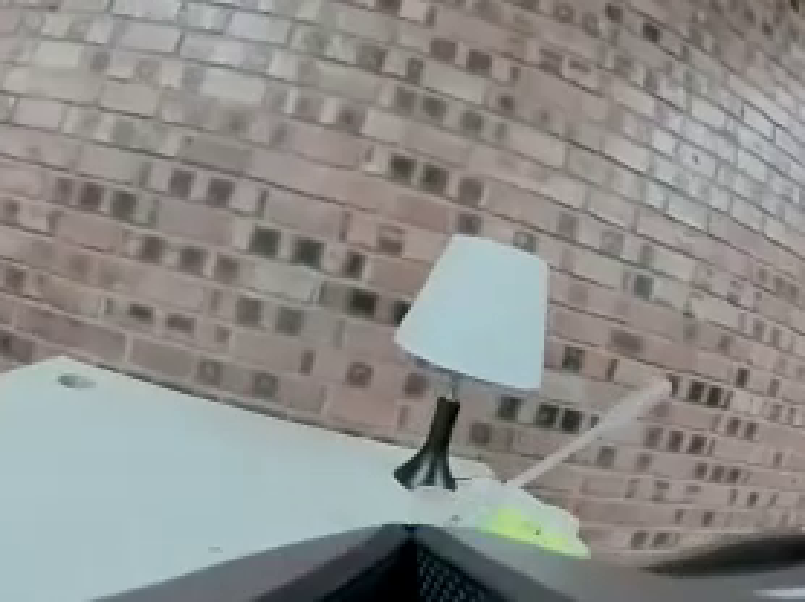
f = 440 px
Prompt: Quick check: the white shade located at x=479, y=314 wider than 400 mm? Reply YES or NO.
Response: NO

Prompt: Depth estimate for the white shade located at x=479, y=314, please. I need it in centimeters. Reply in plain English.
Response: Relative to the camera, the white shade located at x=479, y=314 sits at a depth of 53.2 cm.

